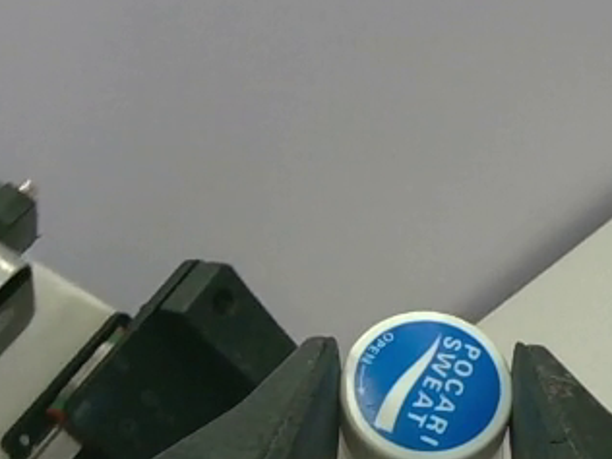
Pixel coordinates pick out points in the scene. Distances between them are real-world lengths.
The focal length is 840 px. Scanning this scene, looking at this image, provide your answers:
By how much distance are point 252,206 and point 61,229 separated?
148 millimetres

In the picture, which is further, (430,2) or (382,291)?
(382,291)

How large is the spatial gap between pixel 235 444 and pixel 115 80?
1.832ft

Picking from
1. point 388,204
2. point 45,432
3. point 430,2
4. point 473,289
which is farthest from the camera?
point 473,289

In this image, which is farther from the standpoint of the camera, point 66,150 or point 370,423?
point 66,150

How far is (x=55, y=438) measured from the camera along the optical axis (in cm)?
24.0

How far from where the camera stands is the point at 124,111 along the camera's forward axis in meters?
0.636

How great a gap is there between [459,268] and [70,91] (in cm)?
40.6

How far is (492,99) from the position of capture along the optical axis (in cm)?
77.6

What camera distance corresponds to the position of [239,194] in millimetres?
699

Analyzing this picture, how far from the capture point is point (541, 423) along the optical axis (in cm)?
10.3

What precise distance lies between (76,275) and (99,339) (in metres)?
0.426

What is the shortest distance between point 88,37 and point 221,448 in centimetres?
55.1

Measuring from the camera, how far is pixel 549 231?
871 mm

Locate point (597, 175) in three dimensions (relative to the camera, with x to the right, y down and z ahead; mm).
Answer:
(315, -59, 874)

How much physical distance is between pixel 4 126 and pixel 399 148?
0.320 metres

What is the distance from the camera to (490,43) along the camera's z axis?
75.3 centimetres

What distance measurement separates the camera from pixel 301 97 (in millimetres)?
693

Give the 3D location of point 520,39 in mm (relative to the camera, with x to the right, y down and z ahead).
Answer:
(200, -177, 765)

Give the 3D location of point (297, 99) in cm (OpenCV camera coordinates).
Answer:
(-0.4, -10.4, 69.0)

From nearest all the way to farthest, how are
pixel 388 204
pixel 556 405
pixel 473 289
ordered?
pixel 556 405
pixel 388 204
pixel 473 289

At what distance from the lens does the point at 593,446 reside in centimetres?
9.1

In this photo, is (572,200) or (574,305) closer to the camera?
(574,305)
